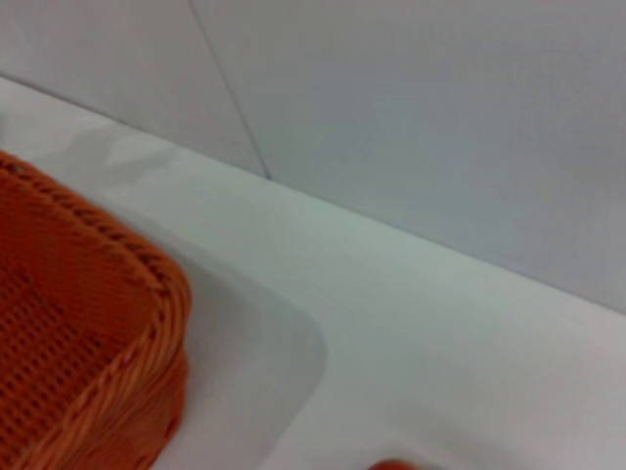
- viewer distance to the surface at <566, 377>: 26.6cm
- the surface at <566, 377> / the surface at <151, 224> distance: 27.7cm
- camera depth of the surface at <151, 224>: 40.9cm
- farther object (the surface at <254, 130> | the surface at <196, 162>): the surface at <196, 162>
- the surface at <66, 137> vs the surface at <541, 187> nearer camera: the surface at <541, 187>
- range to the surface at <75, 25>: 42.8cm
- d(the surface at <196, 162>, the surface at <254, 130>): 8.8cm
